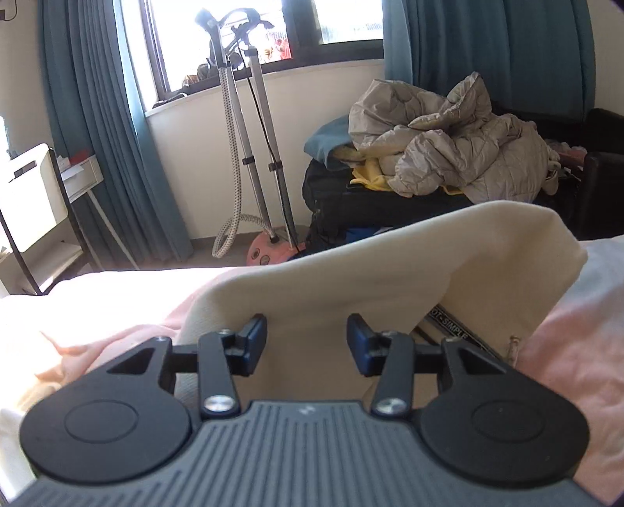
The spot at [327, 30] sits 106.6 cm from the camera.
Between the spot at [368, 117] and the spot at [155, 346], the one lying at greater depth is the spot at [368, 117].
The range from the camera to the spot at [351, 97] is 110.0 cm.
